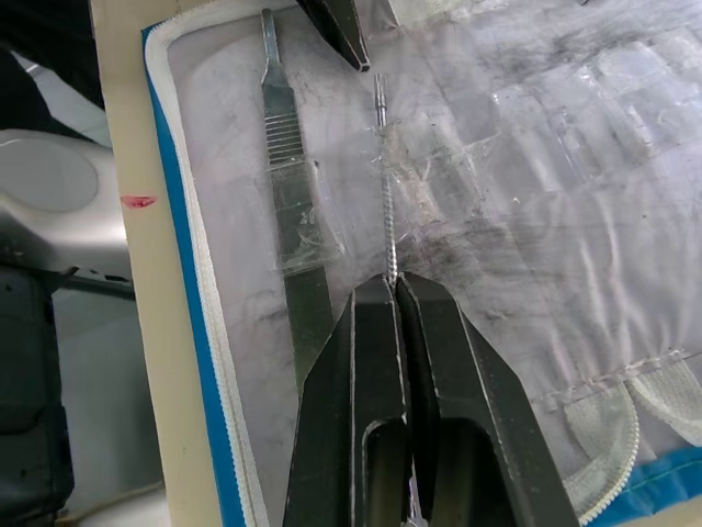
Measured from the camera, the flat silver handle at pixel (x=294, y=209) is 4 in away.
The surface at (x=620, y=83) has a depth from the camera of 5 in.
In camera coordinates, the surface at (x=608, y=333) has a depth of 4 in.
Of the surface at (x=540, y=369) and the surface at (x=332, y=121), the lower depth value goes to the surface at (x=540, y=369).
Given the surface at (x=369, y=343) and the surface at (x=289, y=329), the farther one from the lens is the surface at (x=289, y=329).
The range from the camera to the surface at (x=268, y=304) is 4 in.
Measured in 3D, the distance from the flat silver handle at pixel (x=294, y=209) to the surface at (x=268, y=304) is 1 in.
